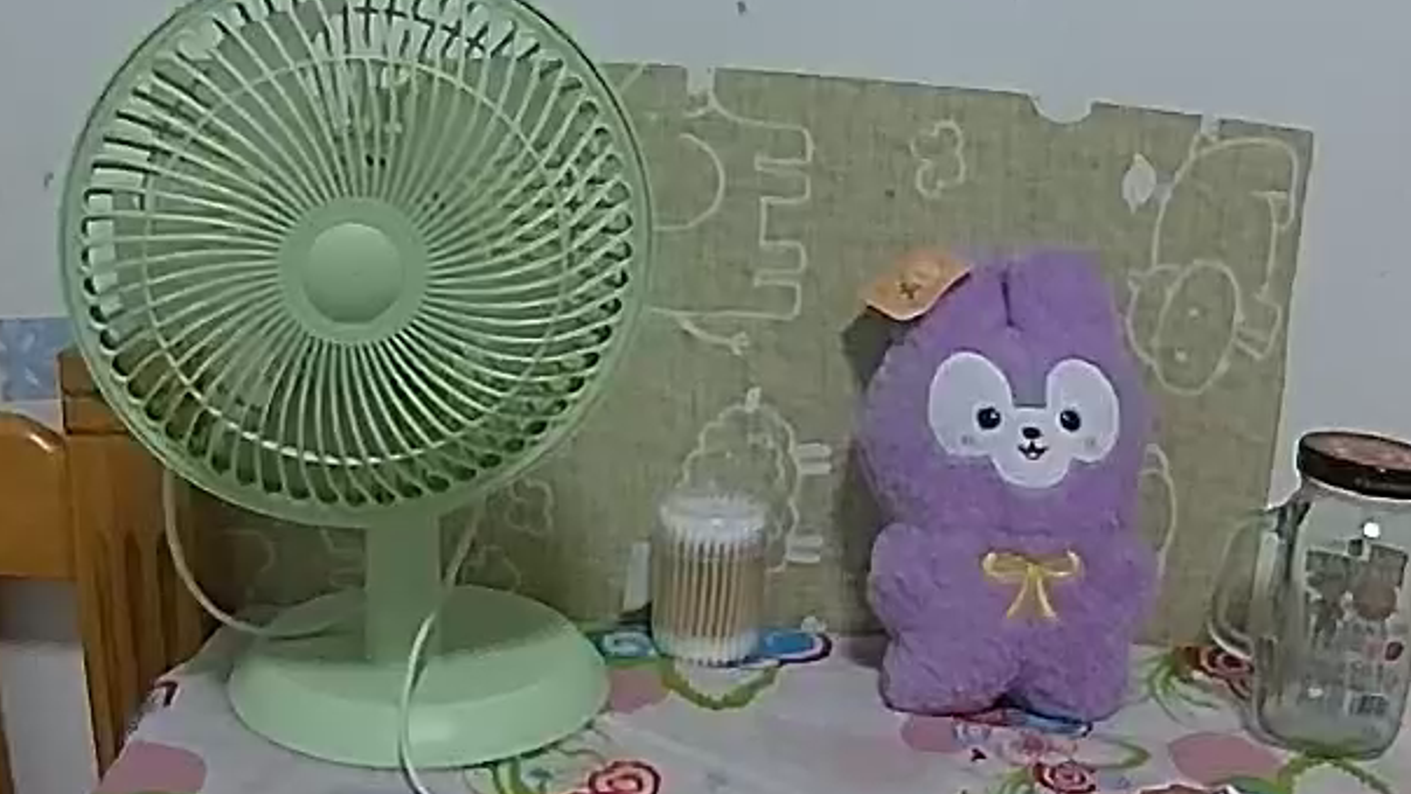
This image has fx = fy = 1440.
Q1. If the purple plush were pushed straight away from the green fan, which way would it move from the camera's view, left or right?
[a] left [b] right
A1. [b] right

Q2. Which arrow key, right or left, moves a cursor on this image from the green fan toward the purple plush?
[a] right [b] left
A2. [a] right

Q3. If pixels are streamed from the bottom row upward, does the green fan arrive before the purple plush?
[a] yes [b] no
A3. [b] no

